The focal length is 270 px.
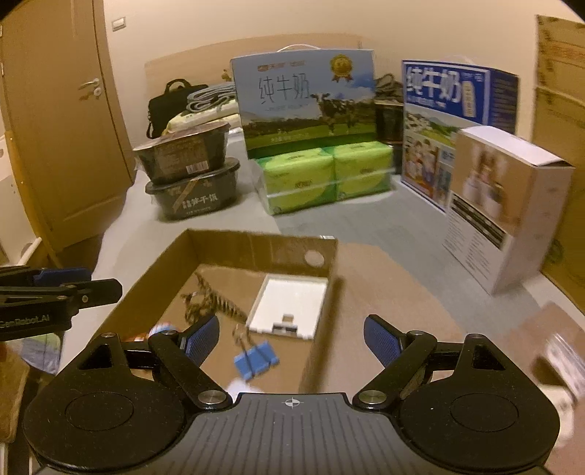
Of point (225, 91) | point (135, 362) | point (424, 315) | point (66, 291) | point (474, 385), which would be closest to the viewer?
point (474, 385)

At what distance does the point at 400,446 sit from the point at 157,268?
32.8cm

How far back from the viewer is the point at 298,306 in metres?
0.310

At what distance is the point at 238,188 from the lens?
2.016 feet

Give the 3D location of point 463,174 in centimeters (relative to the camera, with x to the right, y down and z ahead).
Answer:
(22.2, -10.1, 29.2)

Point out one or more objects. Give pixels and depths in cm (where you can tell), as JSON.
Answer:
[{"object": "white flat box lid", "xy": [289, 305], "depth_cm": 31.3}, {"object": "open cardboard box", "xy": [256, 249], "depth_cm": 34.8}, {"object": "striped cord", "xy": [212, 301]}, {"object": "blue binder clip", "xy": [256, 360], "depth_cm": 24.8}, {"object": "wooden door", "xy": [55, 128]}]

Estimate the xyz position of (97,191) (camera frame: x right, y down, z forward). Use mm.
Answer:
(-1272, -400, 1421)

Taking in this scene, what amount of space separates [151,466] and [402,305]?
1.010 ft

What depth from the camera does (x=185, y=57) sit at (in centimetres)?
113.0

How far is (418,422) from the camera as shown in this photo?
4.5 cm

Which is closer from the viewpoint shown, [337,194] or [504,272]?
[504,272]

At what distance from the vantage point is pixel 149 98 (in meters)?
1.187

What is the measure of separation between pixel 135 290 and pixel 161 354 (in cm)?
24.1

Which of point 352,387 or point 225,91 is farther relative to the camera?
point 225,91

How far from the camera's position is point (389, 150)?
0.482 metres

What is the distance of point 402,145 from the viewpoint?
0.534 metres

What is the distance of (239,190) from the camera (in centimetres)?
60.5

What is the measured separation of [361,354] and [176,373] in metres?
0.225
